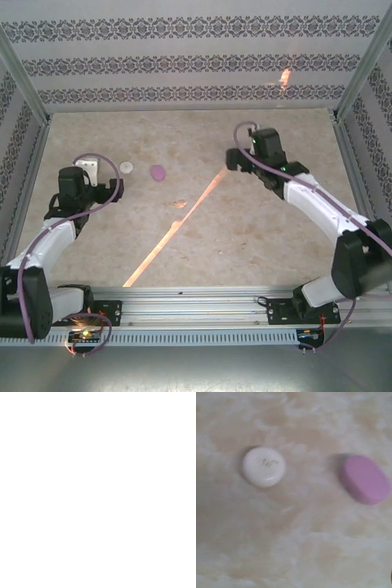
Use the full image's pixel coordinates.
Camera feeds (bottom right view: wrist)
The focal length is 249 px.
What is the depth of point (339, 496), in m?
0.289
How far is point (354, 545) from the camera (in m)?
0.262
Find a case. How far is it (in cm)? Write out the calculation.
Location: (265, 467)
Edge pixels: (241, 467), (285, 467)
Apparent size = 285 - 241 = 44 px
True size ~ 5.0 cm
Distance = focal length * true size / apparent size = 249 * 5.0 / 44 = 28.3 cm
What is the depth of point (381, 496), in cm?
27.2
